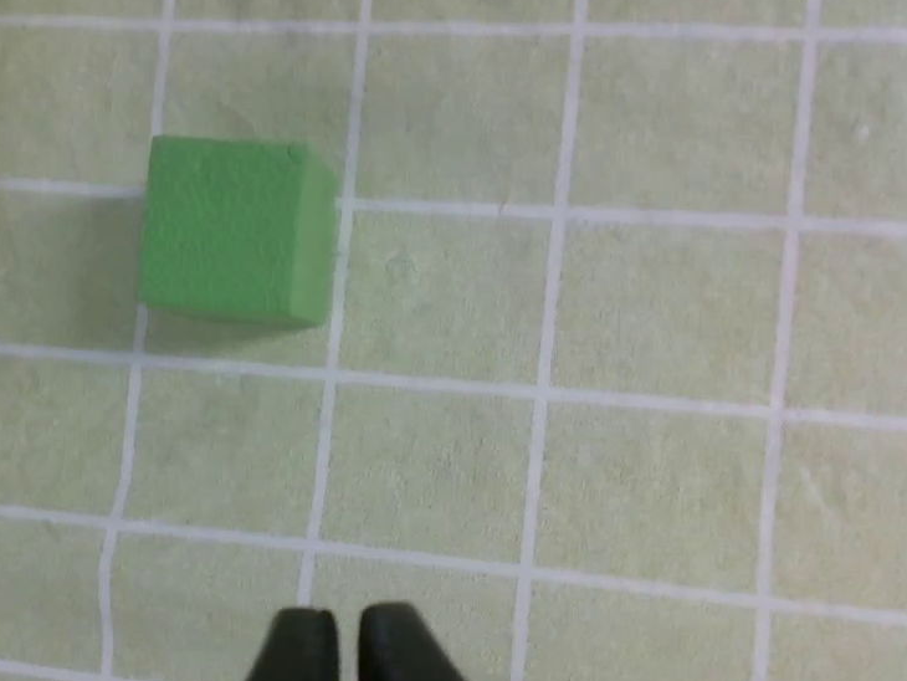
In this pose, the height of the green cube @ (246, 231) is three centimetres.
